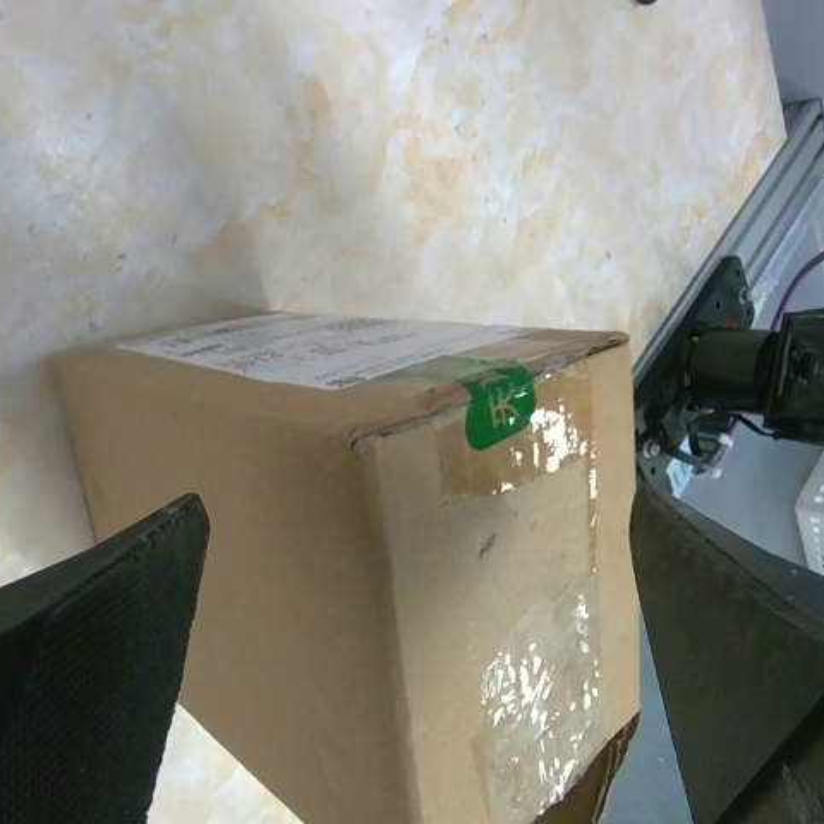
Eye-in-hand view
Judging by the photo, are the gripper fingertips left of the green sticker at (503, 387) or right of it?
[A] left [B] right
A
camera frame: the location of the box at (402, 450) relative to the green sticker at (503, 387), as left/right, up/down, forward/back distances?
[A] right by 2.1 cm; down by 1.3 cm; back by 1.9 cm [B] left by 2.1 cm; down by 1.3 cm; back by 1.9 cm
B
